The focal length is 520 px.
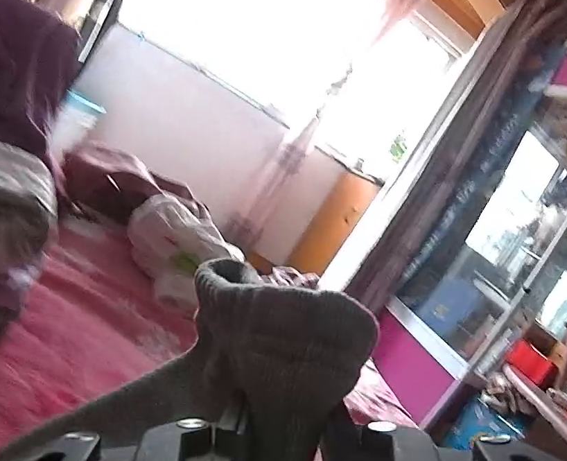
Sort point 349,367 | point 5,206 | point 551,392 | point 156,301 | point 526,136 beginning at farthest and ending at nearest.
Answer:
point 526,136, point 551,392, point 156,301, point 5,206, point 349,367

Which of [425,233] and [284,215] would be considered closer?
[425,233]

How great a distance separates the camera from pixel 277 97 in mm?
3335

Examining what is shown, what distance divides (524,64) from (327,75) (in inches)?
58.28

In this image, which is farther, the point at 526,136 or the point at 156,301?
the point at 526,136

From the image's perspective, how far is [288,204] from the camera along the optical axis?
137.99 inches

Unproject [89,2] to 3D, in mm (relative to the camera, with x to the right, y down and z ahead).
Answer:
(-983, -1187, 2344)

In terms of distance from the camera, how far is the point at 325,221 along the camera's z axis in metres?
3.471

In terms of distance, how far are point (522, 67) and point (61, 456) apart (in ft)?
8.175

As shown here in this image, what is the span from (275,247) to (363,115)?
1087 mm

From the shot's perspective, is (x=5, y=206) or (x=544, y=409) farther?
(x=544, y=409)

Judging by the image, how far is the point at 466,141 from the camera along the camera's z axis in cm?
216.3

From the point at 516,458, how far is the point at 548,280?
187.5 cm

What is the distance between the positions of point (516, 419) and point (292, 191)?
2.338 metres

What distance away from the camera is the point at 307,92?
11.035 ft

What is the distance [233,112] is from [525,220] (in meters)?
2.012

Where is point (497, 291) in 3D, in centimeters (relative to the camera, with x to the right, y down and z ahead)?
(81.5, 21.9, 185.1)

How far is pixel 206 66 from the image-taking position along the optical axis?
3.180 m

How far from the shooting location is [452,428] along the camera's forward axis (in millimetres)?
1649

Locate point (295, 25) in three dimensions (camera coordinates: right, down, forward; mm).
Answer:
(76, -1349, 3232)

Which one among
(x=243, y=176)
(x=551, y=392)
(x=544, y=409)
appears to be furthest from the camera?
(x=243, y=176)

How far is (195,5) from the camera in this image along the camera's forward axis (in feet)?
9.982

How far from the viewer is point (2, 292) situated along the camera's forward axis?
0.363 meters
